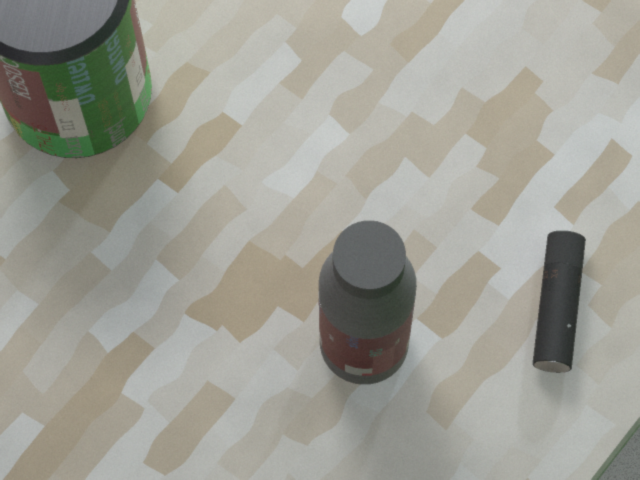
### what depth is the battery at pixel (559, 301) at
It's 832 millimetres away.

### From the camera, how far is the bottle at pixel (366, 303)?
Roughly 746 millimetres.

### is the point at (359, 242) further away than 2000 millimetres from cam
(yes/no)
No.

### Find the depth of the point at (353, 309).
Roughly 751 millimetres from the viewpoint.

